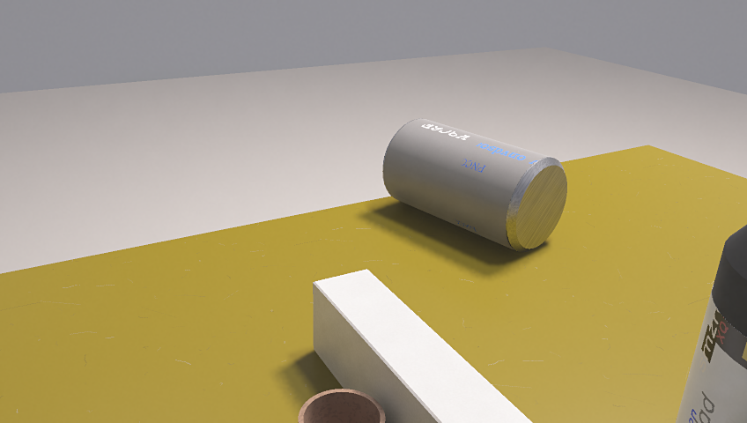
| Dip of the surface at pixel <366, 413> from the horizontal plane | 88° |
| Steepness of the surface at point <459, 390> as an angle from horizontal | 0° |
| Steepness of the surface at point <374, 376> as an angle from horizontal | 90° |
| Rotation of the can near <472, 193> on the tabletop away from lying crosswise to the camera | 47° |
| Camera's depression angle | 24° |
